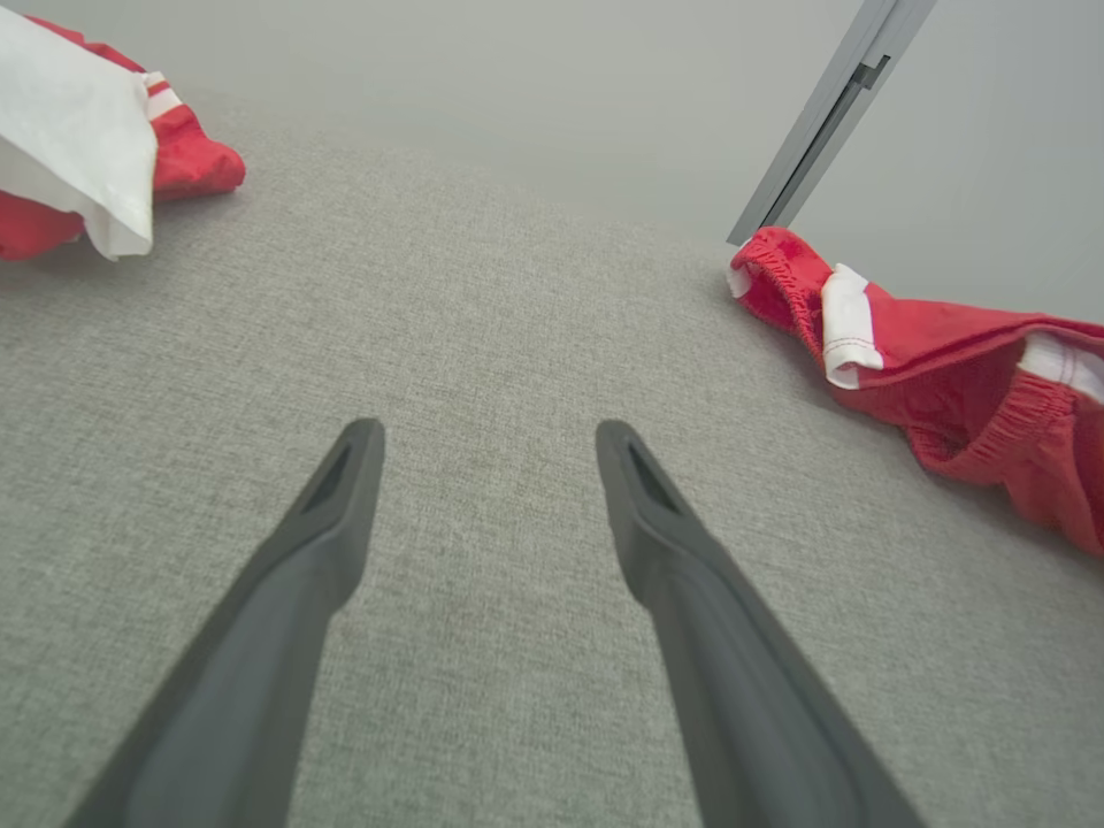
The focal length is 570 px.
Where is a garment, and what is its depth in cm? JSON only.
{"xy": [970, 357], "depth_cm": 22.1}
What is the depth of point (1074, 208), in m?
0.646
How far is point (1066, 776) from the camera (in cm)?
16.1
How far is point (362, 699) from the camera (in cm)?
13.2
